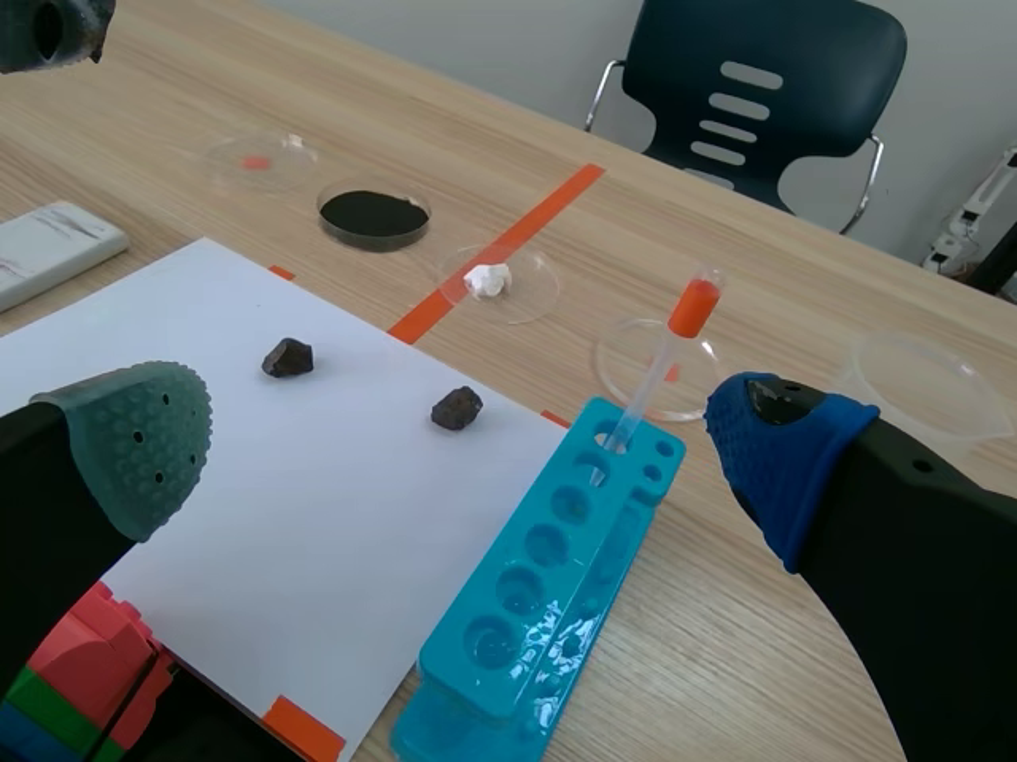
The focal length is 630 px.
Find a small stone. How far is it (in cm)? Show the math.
Location: (291, 357)
Endpoints: (266, 357), (312, 357)
Size in pixels = 312 − 266 = 46 px
Actual size ≈ 2.5 cm
Distance = focal length × actual size ÷ size in pixels = 630 × 2.5 ÷ 46 = 34.2 cm
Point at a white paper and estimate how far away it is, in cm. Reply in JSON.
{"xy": [340, 516], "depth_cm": 31.1}
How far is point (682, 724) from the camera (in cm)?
27.1
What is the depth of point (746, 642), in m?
0.302
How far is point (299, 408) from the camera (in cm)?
35.2
